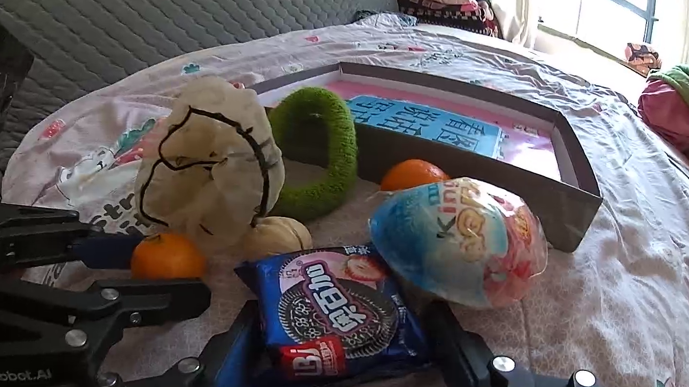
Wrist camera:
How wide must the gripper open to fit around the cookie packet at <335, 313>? approximately 5.0cm
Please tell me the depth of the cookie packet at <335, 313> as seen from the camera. approximately 9.9cm
